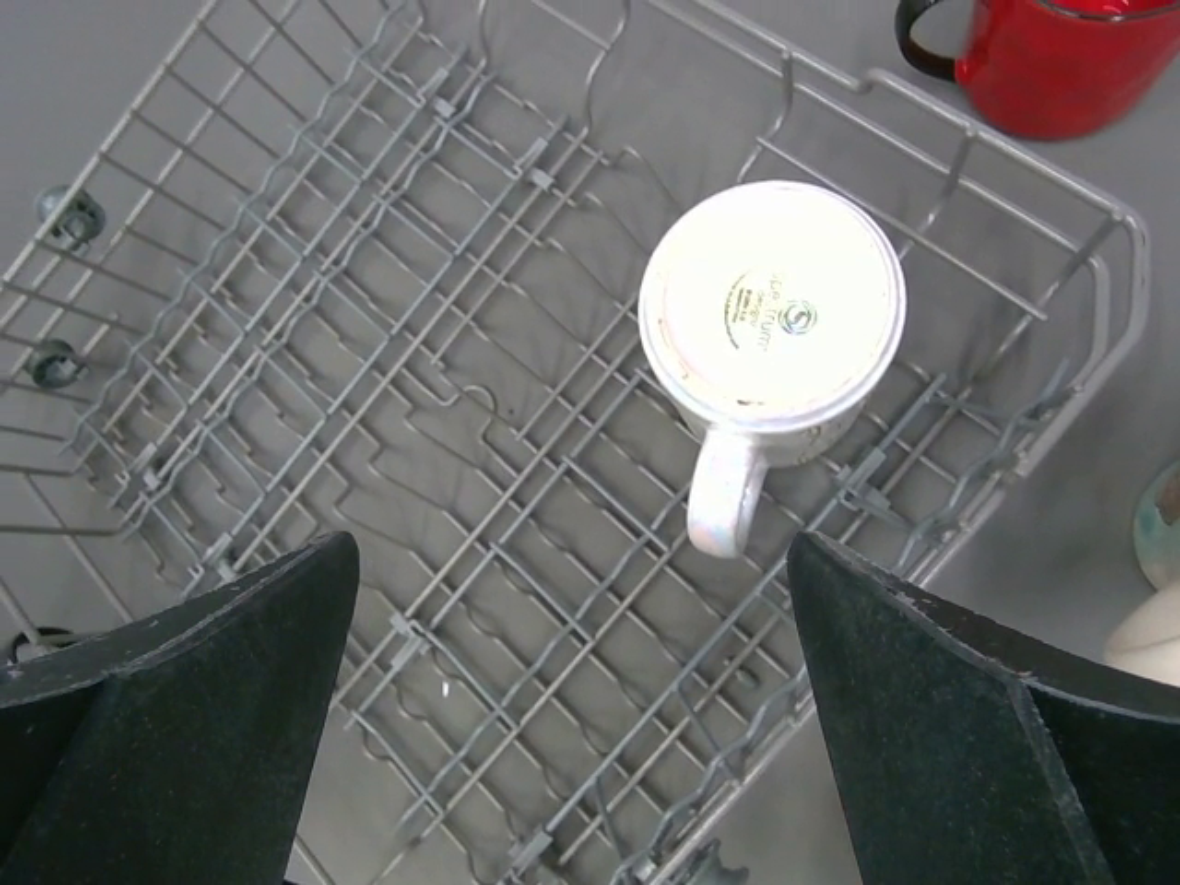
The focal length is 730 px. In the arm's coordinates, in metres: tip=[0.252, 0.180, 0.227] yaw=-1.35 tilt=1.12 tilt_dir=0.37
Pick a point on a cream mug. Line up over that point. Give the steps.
Cream mug: at (773, 305)
Spot straight below the gripper: (708, 585)
Error right in the picture ≈ 0.041 m
Error up in the picture ≈ 0.085 m
Picture right, in the arm's axes = (cos(yaw), sin(yaw)) = (cos(-1.35), sin(-1.35)) = (0.219, -0.976)
Picture up, in the arm's axes = (-sin(yaw), cos(yaw)) = (0.976, 0.219)
Move = error right * picture right + error up * picture up = 0.041 * (0.219, -0.976) + 0.085 * (0.976, 0.219) = (0.092, -0.021) m
Goal = tip + move = (0.252, 0.180) + (0.092, -0.021) = (0.344, 0.159) m
Length of the move = sqrt(0.092^2 + (-0.021)^2) = 0.094 m
Lined up to begin with (within 0.02 m)? 0.094 >= 0.02, so no
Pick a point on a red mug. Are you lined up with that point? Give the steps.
Red mug: at (1061, 67)
Spot straight below the gripper: (708, 585)
Error right in the picture ≈ 0.157 m
Error up in the picture ≈ 0.203 m
Picture right, in the arm's axes = (cos(yaw), sin(yaw)) = (cos(-1.35), sin(-1.35)) = (0.219, -0.976)
Picture up, in the arm's axes = (-sin(yaw), cos(yaw)) = (0.976, 0.219)
Move = error right * picture right + error up * picture up = 0.157 * (0.219, -0.976) + 0.203 * (0.976, 0.219) = (0.233, -0.109) m
Goal = tip + move = (0.252, 0.180) + (0.233, -0.109) = (0.485, 0.071) m
Length of the move = sqrt(0.233^2 + (-0.109)^2) = 0.257 m
Lined up (within 0.02 m)? 0.257 >= 0.02, so no
